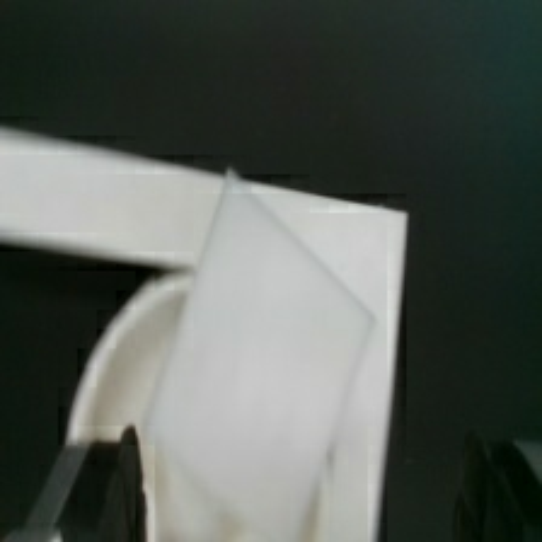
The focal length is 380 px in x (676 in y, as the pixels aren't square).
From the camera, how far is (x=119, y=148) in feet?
0.54

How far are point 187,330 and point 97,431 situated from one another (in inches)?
3.88

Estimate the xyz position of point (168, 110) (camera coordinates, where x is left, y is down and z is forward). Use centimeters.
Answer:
(4.6, -3.8, 16.3)

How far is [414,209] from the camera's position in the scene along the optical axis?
17.5 centimetres

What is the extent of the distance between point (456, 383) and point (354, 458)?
6.4cm

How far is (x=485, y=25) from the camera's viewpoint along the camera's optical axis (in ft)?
0.56

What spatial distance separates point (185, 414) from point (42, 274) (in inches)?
4.74

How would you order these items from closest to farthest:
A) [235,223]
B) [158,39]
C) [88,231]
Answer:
[235,223] < [88,231] < [158,39]

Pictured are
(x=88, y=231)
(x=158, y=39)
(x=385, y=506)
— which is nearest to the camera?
(x=88, y=231)

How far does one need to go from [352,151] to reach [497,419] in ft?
0.34

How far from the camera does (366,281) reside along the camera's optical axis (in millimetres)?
147

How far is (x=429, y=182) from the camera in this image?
0.17m

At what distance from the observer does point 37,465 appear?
17.1cm

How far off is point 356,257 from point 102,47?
115 mm

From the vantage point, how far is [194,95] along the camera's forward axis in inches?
6.44

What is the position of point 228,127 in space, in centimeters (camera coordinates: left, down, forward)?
(2.0, -3.4, 16.6)

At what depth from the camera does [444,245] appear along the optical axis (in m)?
0.18

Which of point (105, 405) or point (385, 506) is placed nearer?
point (105, 405)

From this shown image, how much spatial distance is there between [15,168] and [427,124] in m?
0.16

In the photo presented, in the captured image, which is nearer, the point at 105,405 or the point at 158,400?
the point at 158,400

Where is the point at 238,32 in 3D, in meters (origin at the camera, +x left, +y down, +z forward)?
(0.016, -0.056, 0.163)

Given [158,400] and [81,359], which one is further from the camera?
[81,359]

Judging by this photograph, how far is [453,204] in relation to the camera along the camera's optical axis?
6.95 inches
